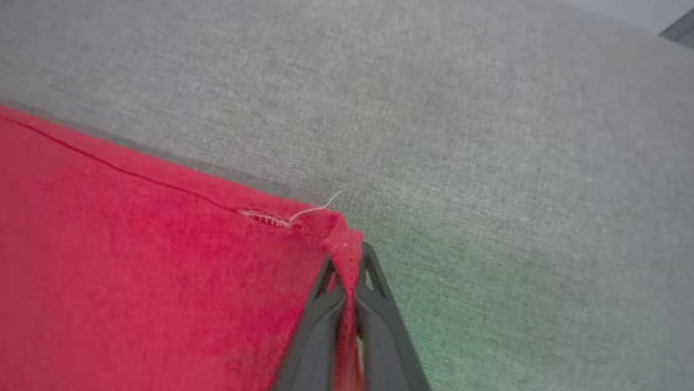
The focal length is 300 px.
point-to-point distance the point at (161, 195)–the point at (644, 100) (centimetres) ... 26.4
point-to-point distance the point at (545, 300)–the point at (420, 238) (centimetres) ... 6.4
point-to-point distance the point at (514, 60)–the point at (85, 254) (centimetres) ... 23.3
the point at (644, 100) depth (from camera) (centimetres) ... 16.8
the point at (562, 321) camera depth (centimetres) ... 13.3
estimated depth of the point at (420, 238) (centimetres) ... 13.6
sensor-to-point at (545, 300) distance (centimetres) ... 13.4
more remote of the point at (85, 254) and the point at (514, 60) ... point at (514, 60)
